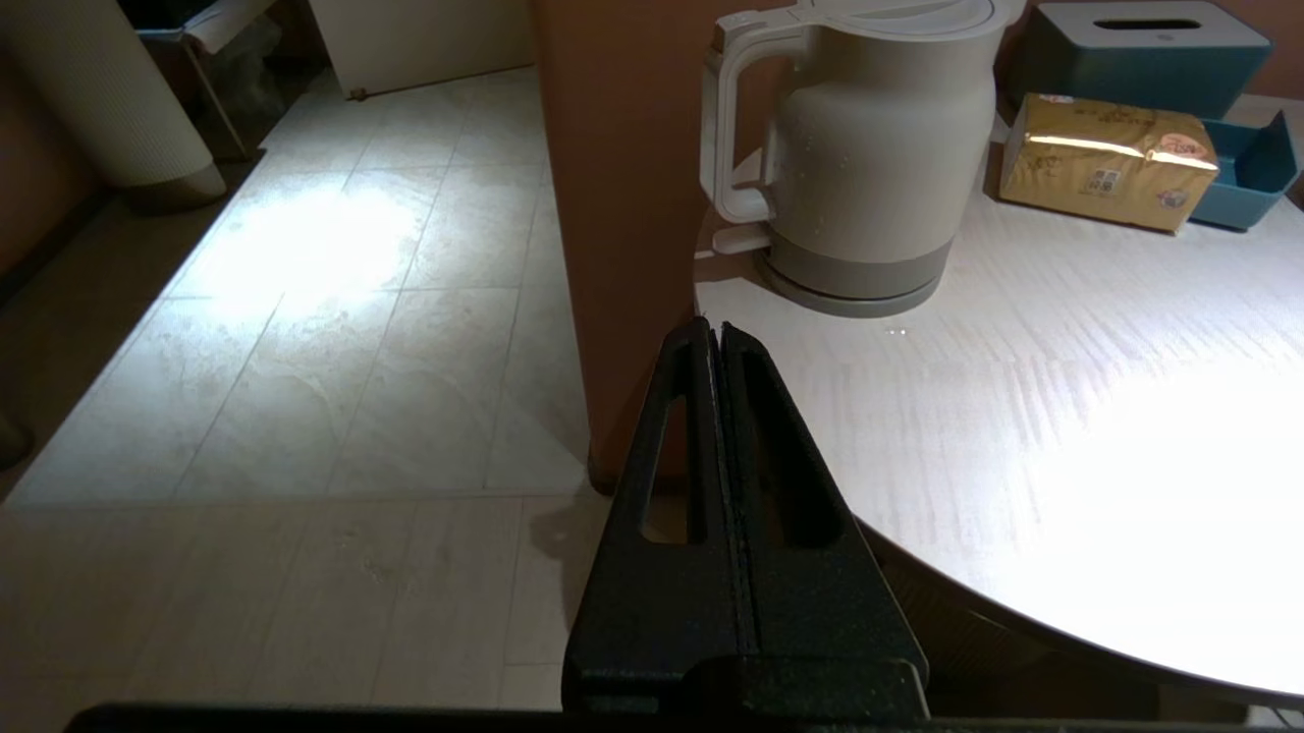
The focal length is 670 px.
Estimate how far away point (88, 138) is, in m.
1.56
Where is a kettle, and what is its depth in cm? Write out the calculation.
Position in the image: (853, 200)
Endpoints: (700, 158), (982, 158)
Span in the image = 982 - 700 = 282 px
Real span ~ 17.1 cm
Depth = focal length * real span / span in the image = 670 * 17.1 / 282 = 40.6 cm
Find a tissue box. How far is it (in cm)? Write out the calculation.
Position in the image: (1111, 161)
Endpoints: (1101, 218), (1121, 105)
Span in the image = sqrt((1121 - 1101)**2 + (218 - 105)**2) = 115 px
Real span ~ 9.1 cm
Depth = focal length * real span / span in the image = 670 * 9.1 / 115 = 53.0 cm
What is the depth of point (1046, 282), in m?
0.48
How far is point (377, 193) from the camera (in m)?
1.78
